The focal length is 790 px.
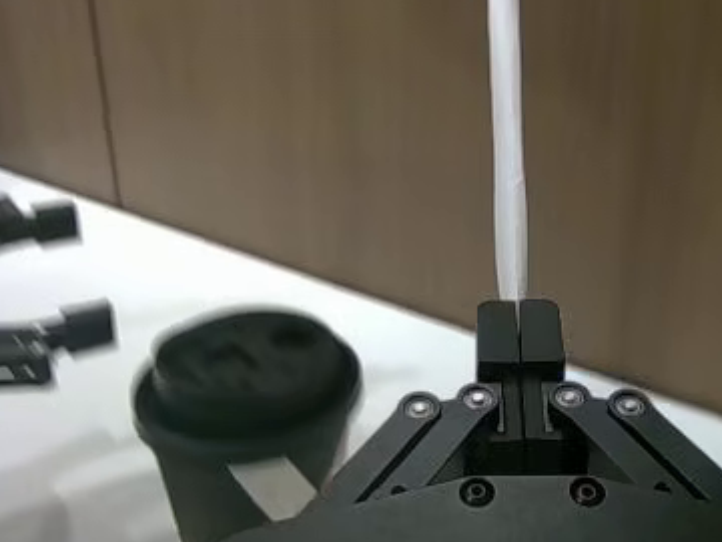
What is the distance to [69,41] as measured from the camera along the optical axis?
69.0cm

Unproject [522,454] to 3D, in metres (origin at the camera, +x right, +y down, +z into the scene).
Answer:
(0.031, 0.035, 0.149)

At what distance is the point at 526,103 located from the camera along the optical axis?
0.44 meters

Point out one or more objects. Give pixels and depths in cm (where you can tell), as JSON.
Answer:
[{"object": "cup", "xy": [243, 376], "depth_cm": 30.4}, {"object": "straw", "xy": [510, 109]}]

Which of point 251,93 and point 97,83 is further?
point 97,83

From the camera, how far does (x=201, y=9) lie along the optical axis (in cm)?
57.9

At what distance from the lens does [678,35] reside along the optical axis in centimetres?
37.4

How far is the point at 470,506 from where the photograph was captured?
119 mm

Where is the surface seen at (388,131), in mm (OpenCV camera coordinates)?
(18, -92, 515)

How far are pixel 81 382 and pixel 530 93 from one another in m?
0.31

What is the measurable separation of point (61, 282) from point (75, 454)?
216mm

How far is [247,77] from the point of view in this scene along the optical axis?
578 mm

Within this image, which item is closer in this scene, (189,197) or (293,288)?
(293,288)

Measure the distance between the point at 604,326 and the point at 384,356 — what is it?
0.448 feet

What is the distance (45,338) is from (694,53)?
321 millimetres

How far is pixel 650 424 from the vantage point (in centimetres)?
14.1

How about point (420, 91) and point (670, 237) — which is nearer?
point (670, 237)

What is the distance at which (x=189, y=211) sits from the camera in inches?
26.75
